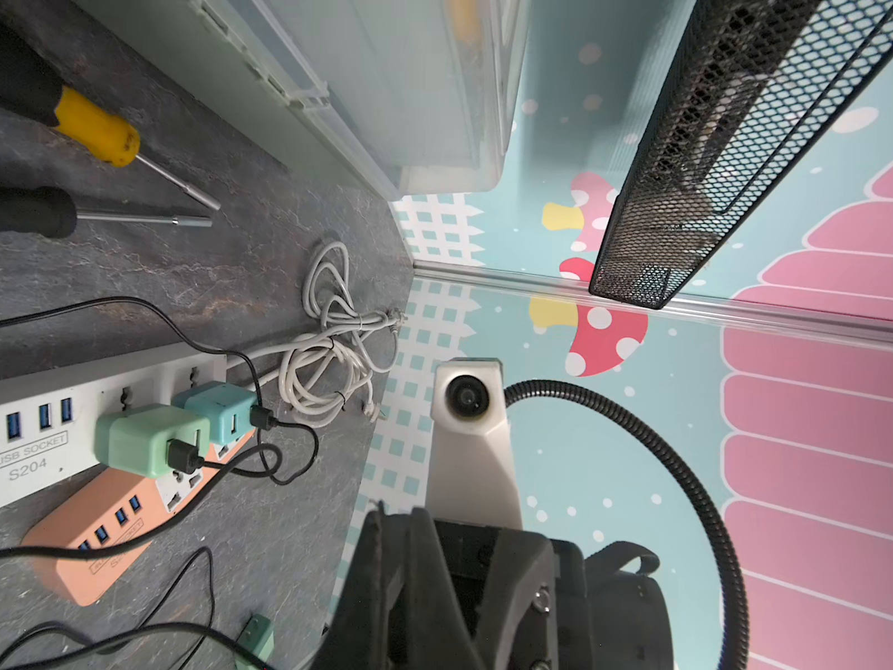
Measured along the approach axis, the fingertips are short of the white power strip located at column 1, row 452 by 2.7 in.
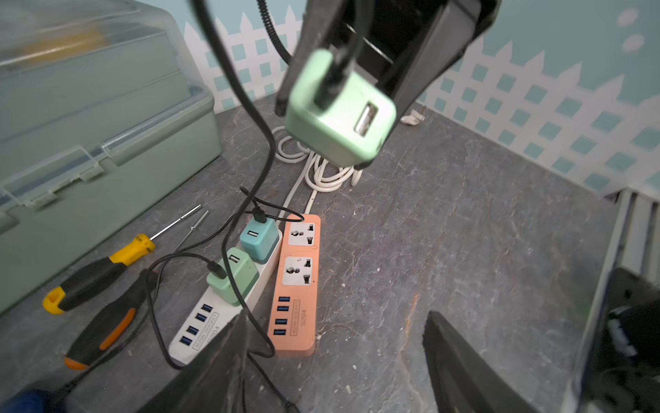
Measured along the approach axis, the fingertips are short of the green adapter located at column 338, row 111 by 1.1 in.
